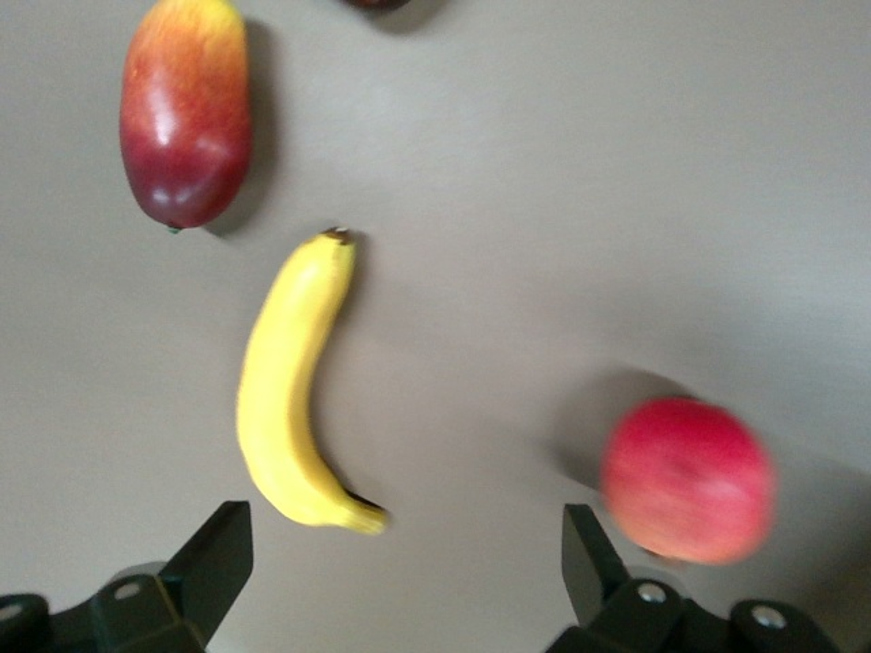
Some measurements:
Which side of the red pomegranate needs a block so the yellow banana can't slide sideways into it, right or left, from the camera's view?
Left

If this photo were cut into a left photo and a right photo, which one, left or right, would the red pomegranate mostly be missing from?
Left

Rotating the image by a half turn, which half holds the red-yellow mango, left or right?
Right

